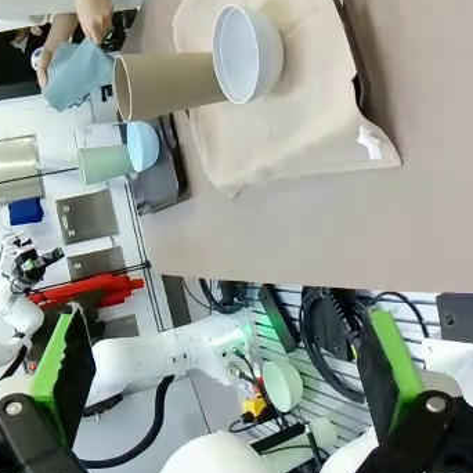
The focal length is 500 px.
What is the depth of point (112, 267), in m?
4.608
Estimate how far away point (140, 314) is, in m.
4.605
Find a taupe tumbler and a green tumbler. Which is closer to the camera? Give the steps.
Taupe tumbler: at (154, 83), depth ≈ 59.7 cm
Green tumbler: at (103, 163), depth ≈ 112.2 cm
Depths: 59.7 < 112.2
Closer to the camera: taupe tumbler
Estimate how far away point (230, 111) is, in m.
0.711
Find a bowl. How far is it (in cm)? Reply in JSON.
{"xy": [143, 138], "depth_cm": 101.5}
